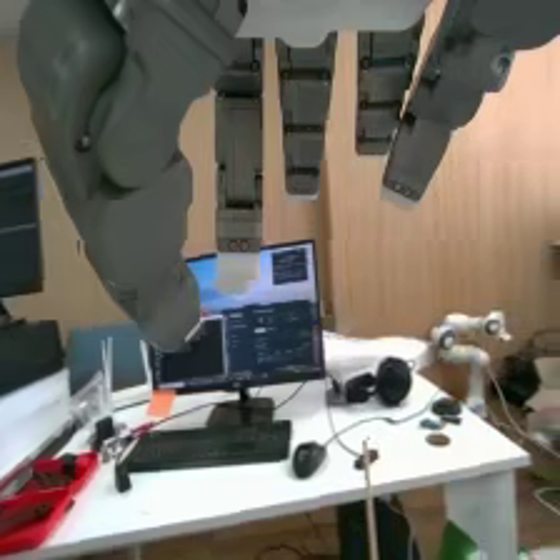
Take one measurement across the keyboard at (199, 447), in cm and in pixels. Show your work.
Actual size ~ 43.0 cm
Opposite edges: (130, 454), (289, 440)
Size in the image = sqrt((289 - 130)**2 + (454 - 440)**2) = 160 px
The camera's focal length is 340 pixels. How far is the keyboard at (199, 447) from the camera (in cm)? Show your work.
Depth = focal length * actual size / size in the image = 340 * 43.0 / 160 = 91.4 cm
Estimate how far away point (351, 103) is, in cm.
258.9
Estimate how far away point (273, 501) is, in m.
0.701
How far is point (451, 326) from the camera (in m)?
2.513
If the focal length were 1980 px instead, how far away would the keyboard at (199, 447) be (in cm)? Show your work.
Depth = focal length * actual size / size in the image = 1980 * 43.0 / 160 = 532.1 cm
